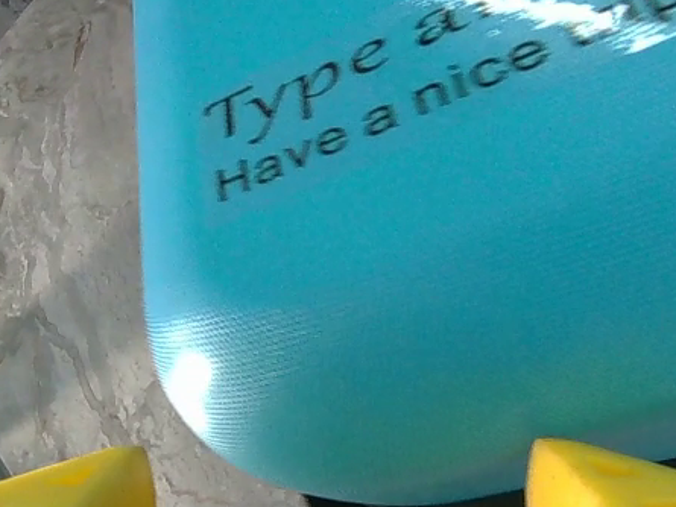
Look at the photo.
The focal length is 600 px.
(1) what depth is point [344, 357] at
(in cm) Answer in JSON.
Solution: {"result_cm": 9.5}
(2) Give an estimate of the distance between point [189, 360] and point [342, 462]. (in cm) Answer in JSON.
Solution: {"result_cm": 3.3}
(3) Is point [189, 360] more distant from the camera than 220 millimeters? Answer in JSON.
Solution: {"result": false}
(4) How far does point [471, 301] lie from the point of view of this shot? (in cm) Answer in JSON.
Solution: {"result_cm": 8.8}
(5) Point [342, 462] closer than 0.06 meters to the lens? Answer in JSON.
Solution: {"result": false}
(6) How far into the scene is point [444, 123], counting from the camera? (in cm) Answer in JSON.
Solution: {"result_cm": 9.3}
